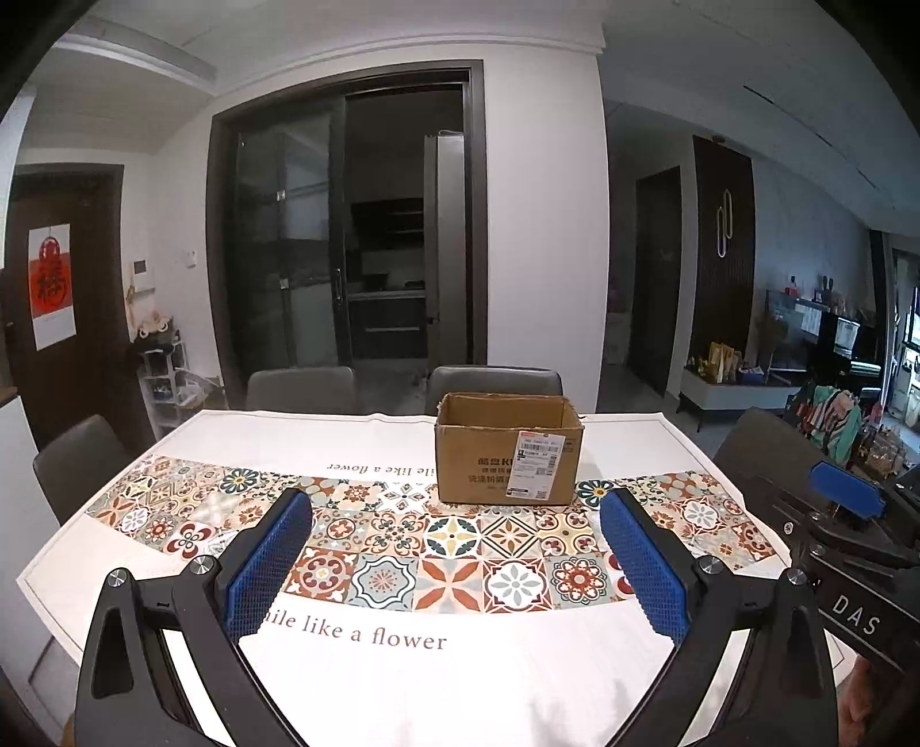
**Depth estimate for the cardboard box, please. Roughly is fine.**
Around 53 centimeters.

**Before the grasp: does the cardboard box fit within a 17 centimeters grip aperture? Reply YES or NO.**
NO.

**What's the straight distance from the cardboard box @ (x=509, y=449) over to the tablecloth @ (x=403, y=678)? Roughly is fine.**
Around 36 centimeters.

